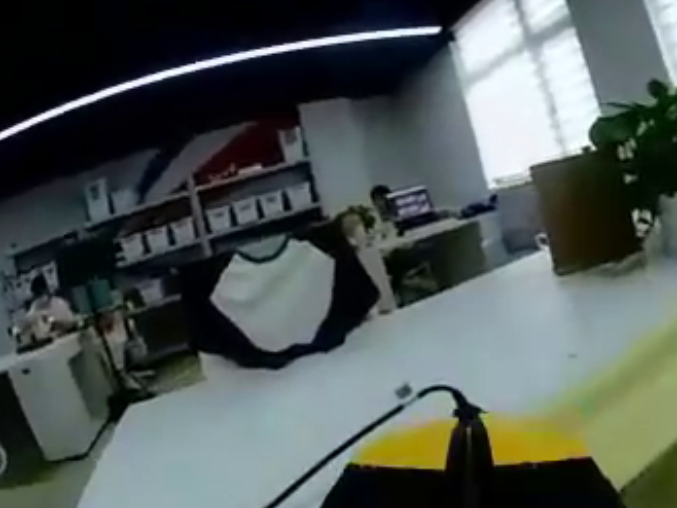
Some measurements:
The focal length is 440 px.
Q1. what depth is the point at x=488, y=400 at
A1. approximately 46.6 centimetres

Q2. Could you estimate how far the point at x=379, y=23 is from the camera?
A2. approximately 381.5 centimetres

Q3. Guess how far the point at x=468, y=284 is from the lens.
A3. approximately 107.5 centimetres

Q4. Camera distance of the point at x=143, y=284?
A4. approximately 475.7 centimetres

